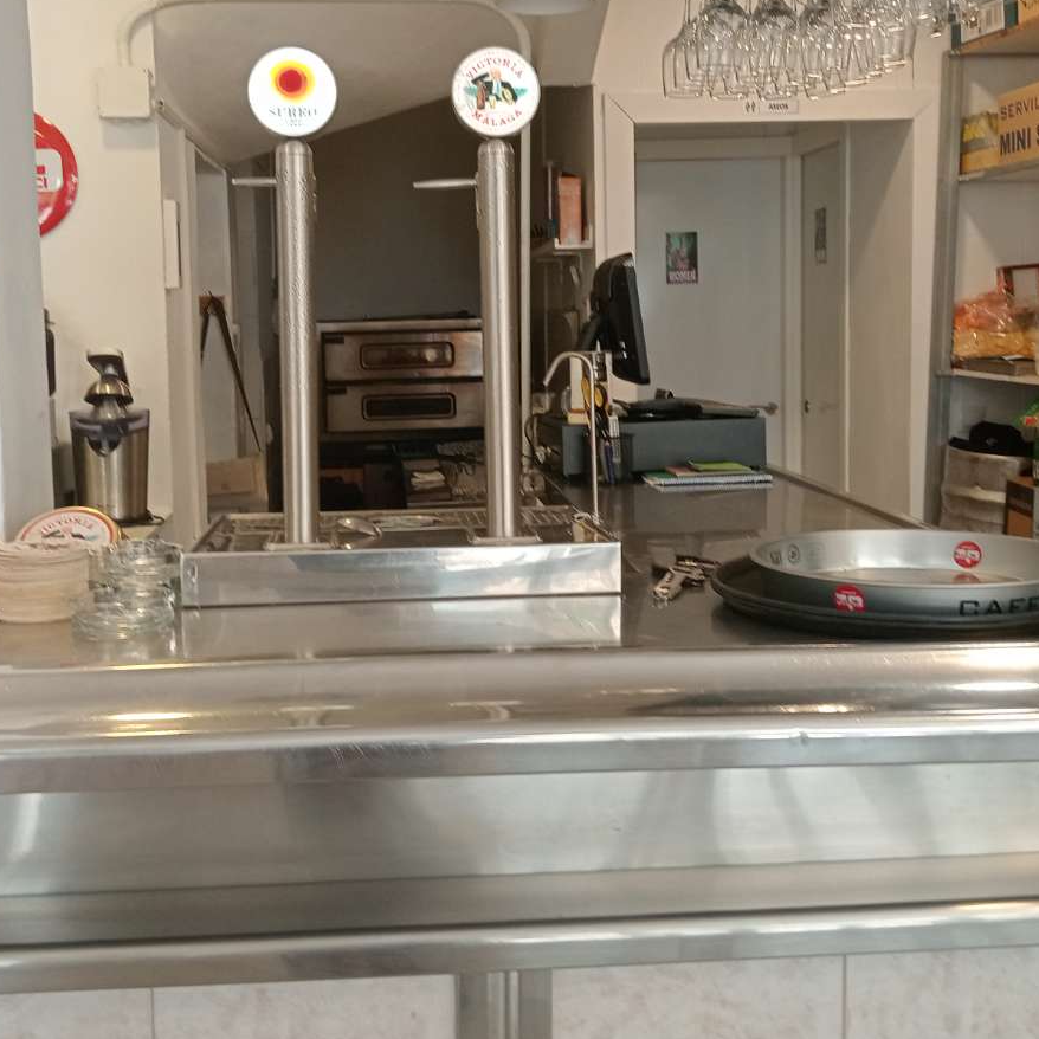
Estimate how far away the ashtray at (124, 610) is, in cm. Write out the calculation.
Endpoints: (73, 616), (176, 616)
Physical size ≈ 10.6 cm
Apparent size = 176 - 73 = 103 px
Focal length ≈ 1440 px
Depth = focal length × physical size / apparent size = 1440 × 10.6 / 103 = 148.2 cm
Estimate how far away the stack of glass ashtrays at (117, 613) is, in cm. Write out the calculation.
Endpoints: (73, 615), (175, 615)
Physical size ≈ 10.5 cm
Apparent size = 175 - 73 = 102 px
Depth = focal length × physical size / apparent size = 1440 × 10.5 / 102 = 148.2 cm
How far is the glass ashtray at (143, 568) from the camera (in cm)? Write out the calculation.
Endpoints: (96, 565), (180, 565)
Physical size ≈ 8.6 cm
Apparent size = 180 - 96 = 84 px
Depth = focal length × physical size / apparent size = 1440 × 8.6 / 84 = 147.4 cm
